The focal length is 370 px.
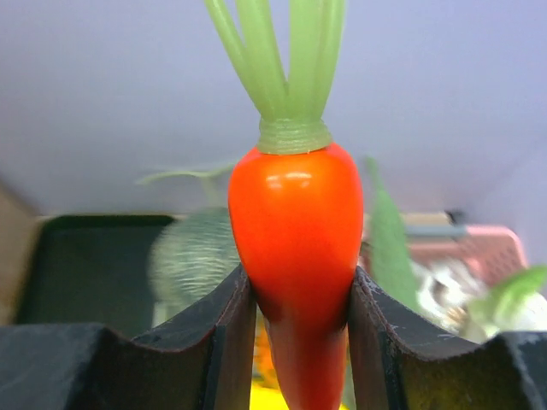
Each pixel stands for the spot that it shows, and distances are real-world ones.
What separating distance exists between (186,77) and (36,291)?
341mm

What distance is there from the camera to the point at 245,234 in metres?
0.110

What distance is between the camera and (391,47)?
0.916 feet

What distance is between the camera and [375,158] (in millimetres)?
410

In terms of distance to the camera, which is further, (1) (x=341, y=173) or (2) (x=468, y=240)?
(2) (x=468, y=240)

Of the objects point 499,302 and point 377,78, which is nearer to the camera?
point 377,78

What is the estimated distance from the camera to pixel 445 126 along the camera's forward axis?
0.366 metres

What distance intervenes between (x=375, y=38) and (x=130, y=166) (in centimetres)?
27.5

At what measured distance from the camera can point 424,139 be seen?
1.253ft

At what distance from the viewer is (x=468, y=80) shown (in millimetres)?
311

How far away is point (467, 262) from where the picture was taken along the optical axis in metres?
0.484

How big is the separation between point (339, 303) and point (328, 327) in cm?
1.0

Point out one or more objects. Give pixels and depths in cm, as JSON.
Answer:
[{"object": "orange carrot", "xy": [293, 213], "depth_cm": 10.1}]

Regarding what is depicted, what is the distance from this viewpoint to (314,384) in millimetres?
143

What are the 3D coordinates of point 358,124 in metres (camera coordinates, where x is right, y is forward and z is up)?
(0.083, 0.357, 0.079)

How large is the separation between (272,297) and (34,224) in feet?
1.514

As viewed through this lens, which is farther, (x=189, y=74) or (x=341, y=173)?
(x=189, y=74)

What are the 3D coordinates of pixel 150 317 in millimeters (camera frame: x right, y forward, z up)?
(-146, 457, -135)
